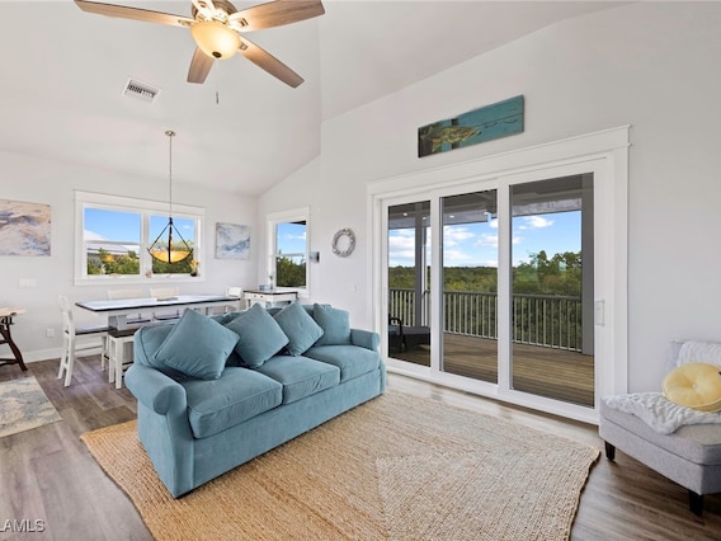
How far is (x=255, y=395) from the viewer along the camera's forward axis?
7.49 ft

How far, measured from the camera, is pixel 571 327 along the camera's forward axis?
3163mm

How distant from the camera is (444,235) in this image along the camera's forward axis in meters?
3.93

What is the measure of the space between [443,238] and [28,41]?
438 cm

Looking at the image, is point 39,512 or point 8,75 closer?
point 39,512

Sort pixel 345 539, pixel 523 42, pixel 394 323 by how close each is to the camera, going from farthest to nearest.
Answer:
pixel 394 323
pixel 523 42
pixel 345 539

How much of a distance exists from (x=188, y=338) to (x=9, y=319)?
11.6 feet

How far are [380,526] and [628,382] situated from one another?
2.28 metres

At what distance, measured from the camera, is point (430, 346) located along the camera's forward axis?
13.2ft

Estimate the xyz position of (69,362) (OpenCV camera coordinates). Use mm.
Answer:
(-3155, 997, 3732)

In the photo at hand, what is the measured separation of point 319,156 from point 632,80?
4.52 meters

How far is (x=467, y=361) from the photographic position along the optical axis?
3995 mm

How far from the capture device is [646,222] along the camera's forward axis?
2.64m

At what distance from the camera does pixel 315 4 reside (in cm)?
211

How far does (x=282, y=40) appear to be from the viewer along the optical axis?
356cm

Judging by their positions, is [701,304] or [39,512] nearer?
[39,512]

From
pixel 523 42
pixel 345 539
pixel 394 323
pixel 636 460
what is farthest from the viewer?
pixel 394 323

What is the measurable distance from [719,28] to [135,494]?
4836 mm

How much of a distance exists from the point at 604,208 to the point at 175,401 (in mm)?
3417

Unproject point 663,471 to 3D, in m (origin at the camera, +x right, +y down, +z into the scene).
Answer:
(1.72, 1.14, 1.93)

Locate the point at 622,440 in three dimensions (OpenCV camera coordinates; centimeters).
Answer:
(167, 108, 217)

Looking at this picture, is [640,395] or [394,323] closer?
[640,395]

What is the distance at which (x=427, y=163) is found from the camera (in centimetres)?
395
